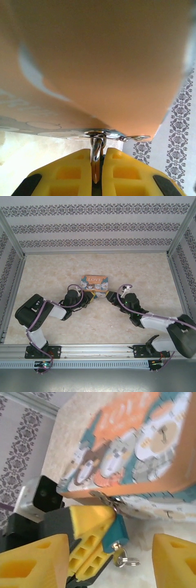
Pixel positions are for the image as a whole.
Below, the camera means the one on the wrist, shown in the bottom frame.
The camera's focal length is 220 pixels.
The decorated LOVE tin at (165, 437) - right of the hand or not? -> yep
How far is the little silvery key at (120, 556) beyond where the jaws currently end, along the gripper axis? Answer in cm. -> 6.8 cm
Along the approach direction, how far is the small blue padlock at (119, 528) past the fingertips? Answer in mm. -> 73 mm
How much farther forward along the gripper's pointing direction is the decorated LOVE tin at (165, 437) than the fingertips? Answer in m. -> 0.071 m
